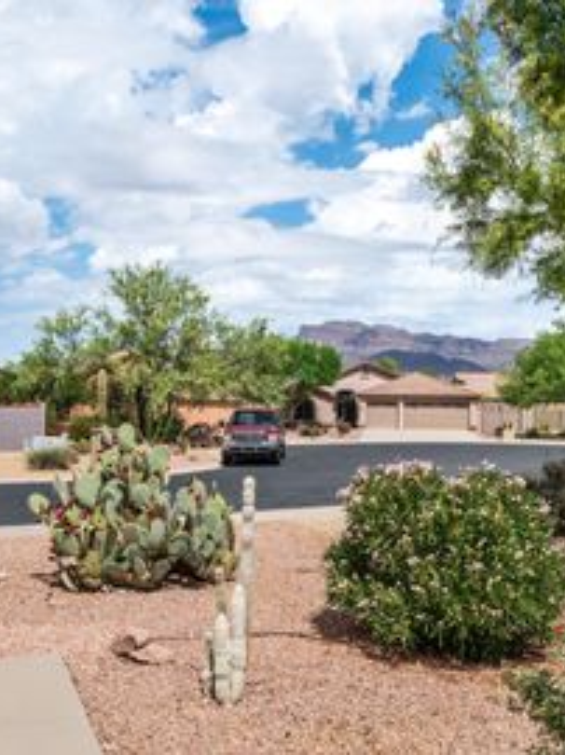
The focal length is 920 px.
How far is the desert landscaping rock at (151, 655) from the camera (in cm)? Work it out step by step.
Edges: (126, 655), (175, 655)
True span ≈ 36.9 cm
Span in pixels = 175 - 126 = 49 px
Depth = focal length · true span / span in pixels = 920 · 36.9 / 49 = 692.8 cm
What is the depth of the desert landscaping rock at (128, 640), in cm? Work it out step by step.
Edges: (110, 650), (148, 633)
True span ≈ 32.2 cm
Span in pixels = √((148 - 110)² + (650 - 633)²) = 42 px
Depth = focal length · true span / span in pixels = 920 · 32.2 / 42 = 705.3 cm
